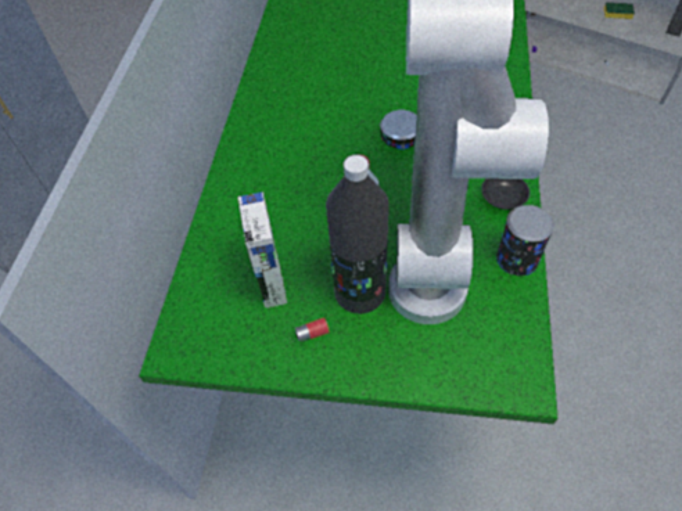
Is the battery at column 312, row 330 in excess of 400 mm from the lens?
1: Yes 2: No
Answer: 1: Yes
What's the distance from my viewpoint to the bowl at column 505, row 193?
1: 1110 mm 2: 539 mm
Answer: 1: 1110 mm
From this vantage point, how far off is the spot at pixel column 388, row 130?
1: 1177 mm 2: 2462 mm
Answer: 1: 1177 mm
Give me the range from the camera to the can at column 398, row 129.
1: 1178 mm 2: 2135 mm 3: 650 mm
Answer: 1: 1178 mm
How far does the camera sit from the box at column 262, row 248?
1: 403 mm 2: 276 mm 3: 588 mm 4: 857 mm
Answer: 4: 857 mm
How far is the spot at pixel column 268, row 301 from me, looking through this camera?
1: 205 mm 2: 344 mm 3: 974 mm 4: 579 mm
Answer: 3: 974 mm
